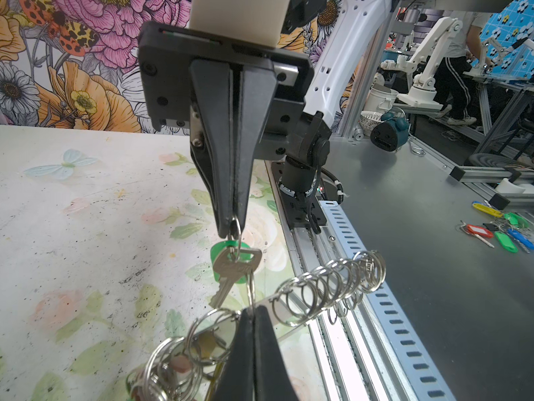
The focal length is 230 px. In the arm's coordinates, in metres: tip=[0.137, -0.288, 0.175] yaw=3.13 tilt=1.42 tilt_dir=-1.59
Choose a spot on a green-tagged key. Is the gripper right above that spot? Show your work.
Green-tagged key: at (234, 268)
Spot straight below the gripper: below the picture
Gap right in the picture ~ -0.009 m
Gap up in the picture ~ 0.023 m
Picture right, in the arm's axes = (cos(yaw), sin(yaw)) = (cos(3.13), sin(3.13)) = (-1.000, 0.012)
Picture up, in the arm's axes = (-sin(yaw), cos(yaw)) = (-0.012, -1.000)
Move = gap right * picture right + gap up * picture up = -0.009 * (-1.000, 0.012) + 0.023 * (-0.012, -1.000) = (0.009, -0.023) m
Target = tip + move = (0.137, -0.288) + (0.009, -0.023) = (0.146, -0.311) m
Distance to move = sqrt(0.009**2 + (-0.023)**2) = 0.025 m
Lined up (within 0.02 m)? 0.025 >= 0.02, so no
